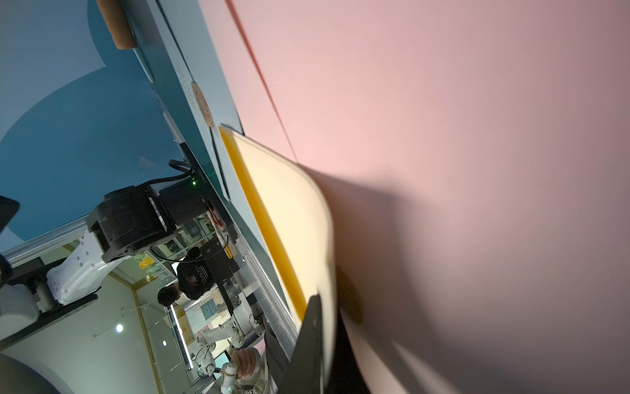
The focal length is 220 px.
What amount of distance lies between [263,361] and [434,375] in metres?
1.12

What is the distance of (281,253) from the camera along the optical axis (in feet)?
0.44

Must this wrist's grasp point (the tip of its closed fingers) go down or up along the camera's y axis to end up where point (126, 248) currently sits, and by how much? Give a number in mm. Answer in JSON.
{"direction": "down", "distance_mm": 30}

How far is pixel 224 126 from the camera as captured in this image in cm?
12.3

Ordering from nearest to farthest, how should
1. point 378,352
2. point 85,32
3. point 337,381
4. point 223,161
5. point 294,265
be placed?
point 337,381, point 378,352, point 294,265, point 223,161, point 85,32

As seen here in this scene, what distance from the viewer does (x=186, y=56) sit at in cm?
11.9

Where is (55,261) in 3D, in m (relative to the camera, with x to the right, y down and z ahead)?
(-0.437, 0.122, 0.372)

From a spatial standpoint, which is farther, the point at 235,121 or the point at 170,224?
the point at 170,224

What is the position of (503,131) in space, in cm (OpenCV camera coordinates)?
(2.1, -0.5, 2.4)

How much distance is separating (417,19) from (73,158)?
2.489ft

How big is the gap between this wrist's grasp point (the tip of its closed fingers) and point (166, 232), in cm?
33.0

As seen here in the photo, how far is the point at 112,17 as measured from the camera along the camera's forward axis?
26.0cm

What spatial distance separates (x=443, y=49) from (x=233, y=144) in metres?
0.11

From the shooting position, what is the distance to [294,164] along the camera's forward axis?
0.07 m

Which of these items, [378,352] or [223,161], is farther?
[223,161]

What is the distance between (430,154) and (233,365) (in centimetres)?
104.6

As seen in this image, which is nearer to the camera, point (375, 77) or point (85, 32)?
point (375, 77)

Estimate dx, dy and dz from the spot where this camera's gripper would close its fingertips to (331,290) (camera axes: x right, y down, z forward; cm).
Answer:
(0.5, -1.7, -2.1)

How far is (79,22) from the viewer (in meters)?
0.39

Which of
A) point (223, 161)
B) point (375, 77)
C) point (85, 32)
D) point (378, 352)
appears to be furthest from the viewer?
point (85, 32)

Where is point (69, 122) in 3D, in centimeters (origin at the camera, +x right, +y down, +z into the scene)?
(-52.8, -12.3, 47.3)

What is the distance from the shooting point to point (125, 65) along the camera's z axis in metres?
0.47

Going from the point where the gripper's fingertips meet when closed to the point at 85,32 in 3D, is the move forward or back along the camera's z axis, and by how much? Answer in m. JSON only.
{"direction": "forward", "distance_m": 0.310}

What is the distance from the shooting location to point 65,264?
359 millimetres

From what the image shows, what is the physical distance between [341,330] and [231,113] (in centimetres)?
9.3

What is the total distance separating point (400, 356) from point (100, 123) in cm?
70.5

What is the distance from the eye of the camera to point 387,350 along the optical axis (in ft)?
0.25
